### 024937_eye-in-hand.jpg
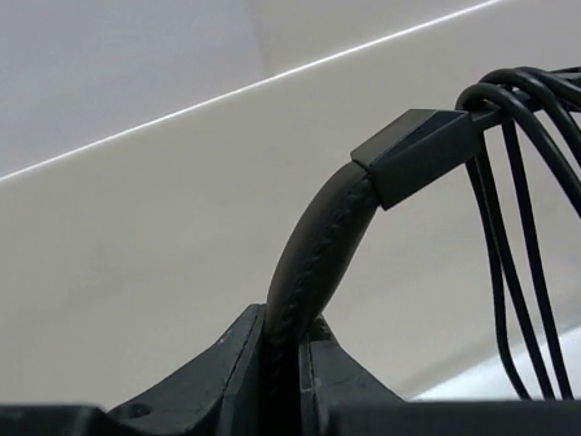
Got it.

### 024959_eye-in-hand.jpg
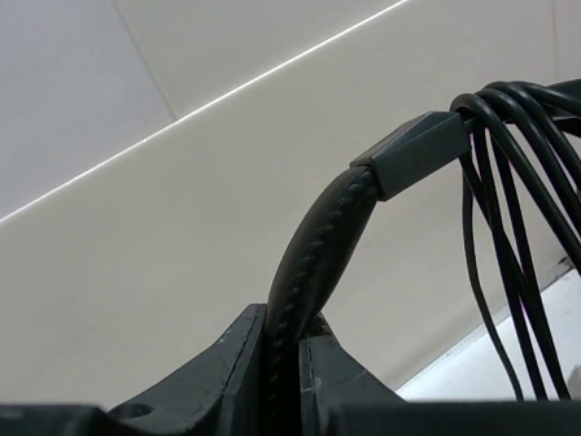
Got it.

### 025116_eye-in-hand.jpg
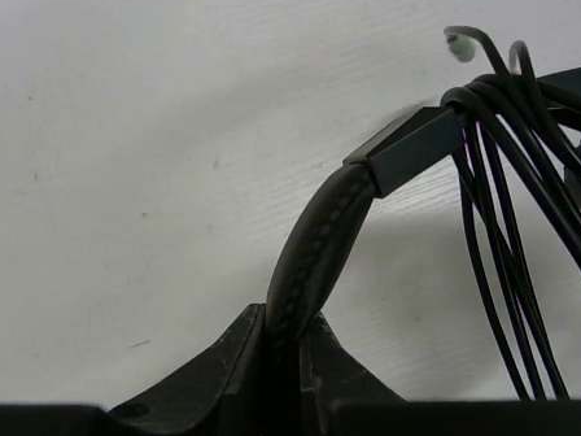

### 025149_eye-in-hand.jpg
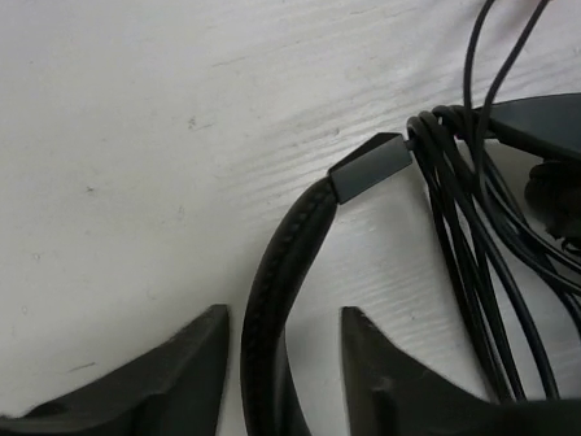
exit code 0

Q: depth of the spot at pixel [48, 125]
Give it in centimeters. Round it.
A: 19 centimetres
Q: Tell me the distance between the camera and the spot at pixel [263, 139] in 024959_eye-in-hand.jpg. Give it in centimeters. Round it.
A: 59 centimetres
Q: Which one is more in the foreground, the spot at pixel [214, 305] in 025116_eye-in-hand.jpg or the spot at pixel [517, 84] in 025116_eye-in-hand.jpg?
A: the spot at pixel [517, 84] in 025116_eye-in-hand.jpg
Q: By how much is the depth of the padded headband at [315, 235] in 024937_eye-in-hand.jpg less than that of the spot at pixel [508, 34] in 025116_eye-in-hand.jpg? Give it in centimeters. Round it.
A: 16 centimetres
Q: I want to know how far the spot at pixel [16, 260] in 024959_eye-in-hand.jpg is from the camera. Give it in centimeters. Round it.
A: 51 centimetres
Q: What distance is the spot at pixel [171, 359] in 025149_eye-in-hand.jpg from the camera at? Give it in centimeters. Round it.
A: 10 centimetres
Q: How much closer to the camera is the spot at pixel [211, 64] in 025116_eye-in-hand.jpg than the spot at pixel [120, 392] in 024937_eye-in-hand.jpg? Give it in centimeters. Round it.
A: 34 centimetres
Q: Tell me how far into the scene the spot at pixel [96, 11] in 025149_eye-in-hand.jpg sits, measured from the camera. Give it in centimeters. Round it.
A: 20 centimetres
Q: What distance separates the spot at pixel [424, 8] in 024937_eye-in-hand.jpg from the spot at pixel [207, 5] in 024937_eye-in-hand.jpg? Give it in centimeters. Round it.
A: 23 centimetres
